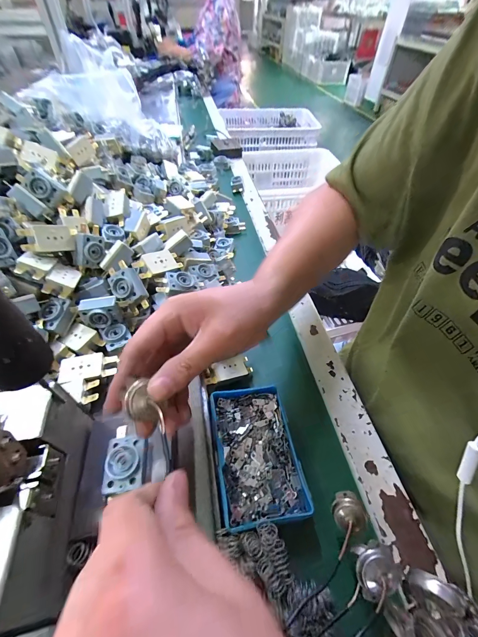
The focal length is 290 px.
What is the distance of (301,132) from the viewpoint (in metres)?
1.451

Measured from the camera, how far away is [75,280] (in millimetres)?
310

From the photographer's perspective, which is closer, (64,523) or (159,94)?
(64,523)

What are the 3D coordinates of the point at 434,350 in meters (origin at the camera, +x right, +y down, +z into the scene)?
(0.175, 0.029, 0.255)

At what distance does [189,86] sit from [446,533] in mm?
1700

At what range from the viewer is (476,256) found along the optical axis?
0.692 feet

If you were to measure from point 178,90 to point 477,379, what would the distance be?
1.626 metres

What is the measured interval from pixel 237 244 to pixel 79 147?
282 mm

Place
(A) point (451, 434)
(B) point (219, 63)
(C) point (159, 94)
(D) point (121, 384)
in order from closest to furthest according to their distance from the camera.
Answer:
(D) point (121, 384) < (A) point (451, 434) < (C) point (159, 94) < (B) point (219, 63)

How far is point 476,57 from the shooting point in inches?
7.38

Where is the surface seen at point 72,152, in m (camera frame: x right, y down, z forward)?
(-0.242, -0.241, 0.415)

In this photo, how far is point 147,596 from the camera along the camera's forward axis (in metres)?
0.077

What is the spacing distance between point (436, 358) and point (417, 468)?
11.1 centimetres

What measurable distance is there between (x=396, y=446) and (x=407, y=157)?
0.912ft

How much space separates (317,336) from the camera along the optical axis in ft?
1.221

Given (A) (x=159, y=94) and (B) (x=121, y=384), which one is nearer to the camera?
(B) (x=121, y=384)

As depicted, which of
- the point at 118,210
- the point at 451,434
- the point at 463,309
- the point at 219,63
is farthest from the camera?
the point at 219,63

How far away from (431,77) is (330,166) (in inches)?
45.02

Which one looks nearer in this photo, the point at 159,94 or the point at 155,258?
the point at 155,258

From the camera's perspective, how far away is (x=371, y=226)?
0.316 meters

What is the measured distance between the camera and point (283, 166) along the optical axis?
4.212ft

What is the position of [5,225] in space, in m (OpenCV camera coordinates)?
(-0.246, -0.098, 0.300)

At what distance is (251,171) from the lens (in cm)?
129.0
